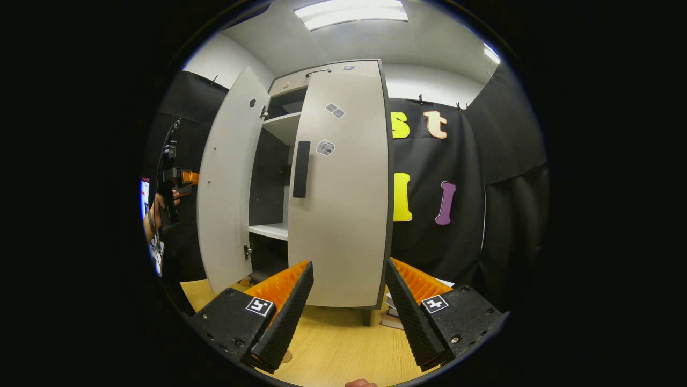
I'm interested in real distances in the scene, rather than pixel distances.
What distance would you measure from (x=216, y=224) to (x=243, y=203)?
155 mm

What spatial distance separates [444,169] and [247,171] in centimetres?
100.0

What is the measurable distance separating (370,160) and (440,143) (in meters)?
0.756

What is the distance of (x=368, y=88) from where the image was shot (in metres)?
0.351

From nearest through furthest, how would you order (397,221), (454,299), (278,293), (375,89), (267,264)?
(454,299)
(278,293)
(375,89)
(267,264)
(397,221)

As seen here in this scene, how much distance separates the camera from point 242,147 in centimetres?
45.3

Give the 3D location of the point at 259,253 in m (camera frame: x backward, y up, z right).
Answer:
(-0.596, -0.227, -0.361)

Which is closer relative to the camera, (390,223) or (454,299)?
(454,299)

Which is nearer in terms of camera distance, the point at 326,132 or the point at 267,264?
the point at 326,132

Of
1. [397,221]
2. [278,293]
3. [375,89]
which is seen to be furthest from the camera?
[397,221]

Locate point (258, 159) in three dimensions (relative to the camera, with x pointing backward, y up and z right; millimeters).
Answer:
(-562, 213, -343)

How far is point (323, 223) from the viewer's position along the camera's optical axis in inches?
14.12

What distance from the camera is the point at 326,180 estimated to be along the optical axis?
0.357 metres

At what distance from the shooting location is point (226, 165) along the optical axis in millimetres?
405

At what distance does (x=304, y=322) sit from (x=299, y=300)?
475 mm

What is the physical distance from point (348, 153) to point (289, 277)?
0.318 metres

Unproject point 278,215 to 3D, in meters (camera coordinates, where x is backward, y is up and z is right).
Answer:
(-0.749, -0.049, -0.321)

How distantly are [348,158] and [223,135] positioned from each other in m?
0.416

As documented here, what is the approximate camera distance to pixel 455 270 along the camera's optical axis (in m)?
0.786

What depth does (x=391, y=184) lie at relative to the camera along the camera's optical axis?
357 mm

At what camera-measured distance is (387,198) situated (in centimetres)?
35.7

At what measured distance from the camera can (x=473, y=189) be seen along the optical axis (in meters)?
0.754

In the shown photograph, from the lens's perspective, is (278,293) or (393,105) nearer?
(278,293)
